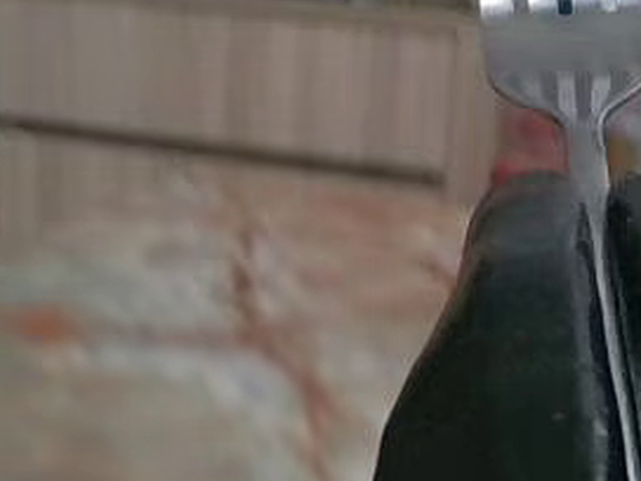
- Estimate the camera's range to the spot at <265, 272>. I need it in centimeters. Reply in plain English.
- Maybe 70.1 cm.
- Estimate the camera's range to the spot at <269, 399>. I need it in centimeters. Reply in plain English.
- Maybe 51.9 cm.
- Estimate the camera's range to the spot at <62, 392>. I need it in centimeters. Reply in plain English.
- Maybe 52.1 cm.
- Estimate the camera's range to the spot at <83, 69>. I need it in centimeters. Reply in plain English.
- Maybe 114.4 cm.
